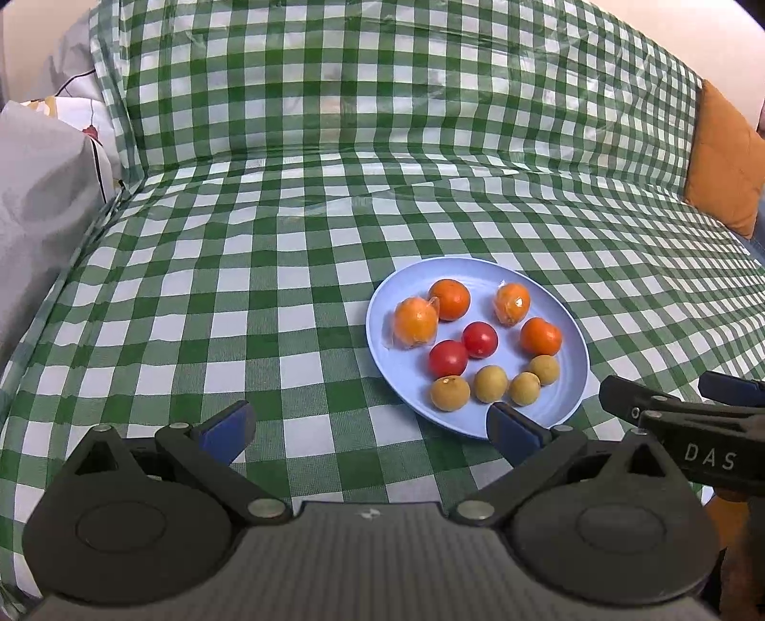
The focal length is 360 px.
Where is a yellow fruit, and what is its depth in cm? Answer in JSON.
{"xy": [450, 393], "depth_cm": 24.6}
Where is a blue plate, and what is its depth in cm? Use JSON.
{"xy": [405, 367], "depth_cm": 28.1}
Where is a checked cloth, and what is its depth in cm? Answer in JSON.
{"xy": [304, 149], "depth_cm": 54.9}
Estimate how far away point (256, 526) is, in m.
0.053
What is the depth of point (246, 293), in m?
0.334
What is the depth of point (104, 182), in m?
0.398
